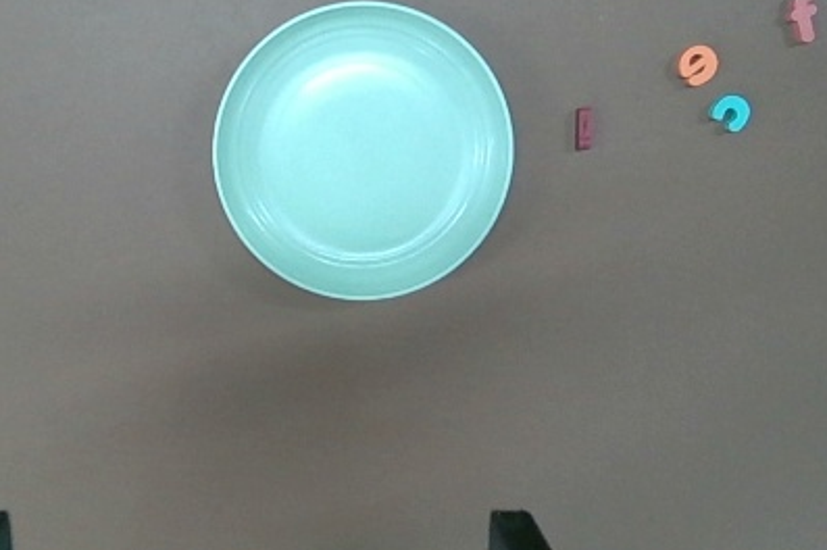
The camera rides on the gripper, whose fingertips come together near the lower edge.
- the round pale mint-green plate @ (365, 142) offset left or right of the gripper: 51 mm right
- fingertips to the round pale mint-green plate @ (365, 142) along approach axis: 394 mm
